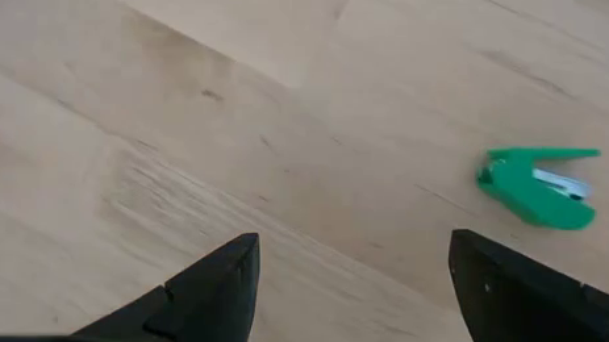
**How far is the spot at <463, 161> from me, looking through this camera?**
6.5 inches

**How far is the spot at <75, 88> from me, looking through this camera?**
6.7 inches

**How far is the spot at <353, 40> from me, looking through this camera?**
6.6 inches

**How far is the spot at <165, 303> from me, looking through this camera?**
2.7 inches

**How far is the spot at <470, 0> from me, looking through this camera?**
6.6 inches

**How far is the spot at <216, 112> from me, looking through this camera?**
6.6 inches

